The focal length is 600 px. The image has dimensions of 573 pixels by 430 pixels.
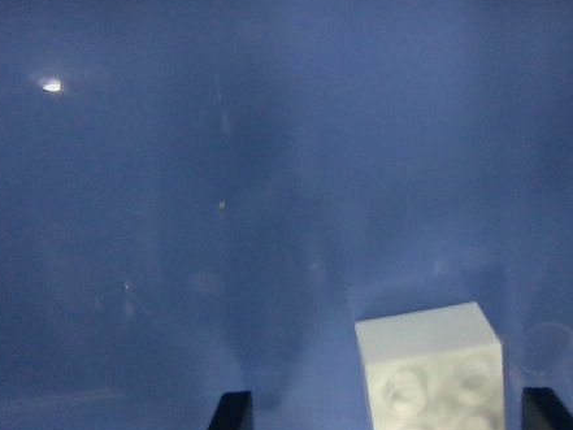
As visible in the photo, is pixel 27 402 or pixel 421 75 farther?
pixel 27 402

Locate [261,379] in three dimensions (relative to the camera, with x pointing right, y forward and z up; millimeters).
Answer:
(-6, 159, -43)

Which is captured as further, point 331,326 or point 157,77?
point 331,326

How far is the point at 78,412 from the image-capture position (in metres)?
0.162

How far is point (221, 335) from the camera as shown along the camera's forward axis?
0.506 ft

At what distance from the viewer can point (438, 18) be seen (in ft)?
0.415

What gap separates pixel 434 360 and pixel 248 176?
0.059 m

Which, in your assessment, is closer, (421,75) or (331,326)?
(421,75)

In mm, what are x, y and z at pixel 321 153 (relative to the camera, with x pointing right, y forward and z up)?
(8, 137, 14)

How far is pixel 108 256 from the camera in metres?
0.146

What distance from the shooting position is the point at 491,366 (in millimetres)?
136

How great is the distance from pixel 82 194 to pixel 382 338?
77 mm

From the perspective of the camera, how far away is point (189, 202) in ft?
0.463

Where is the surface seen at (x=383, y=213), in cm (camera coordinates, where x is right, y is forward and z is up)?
(2.3, 14.3, 0.0)

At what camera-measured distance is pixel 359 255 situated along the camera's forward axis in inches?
5.78

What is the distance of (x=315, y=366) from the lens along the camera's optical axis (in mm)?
158

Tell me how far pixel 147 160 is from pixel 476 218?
3.09 inches

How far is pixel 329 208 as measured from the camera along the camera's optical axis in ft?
0.467

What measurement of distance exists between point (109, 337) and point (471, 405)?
3.50 inches
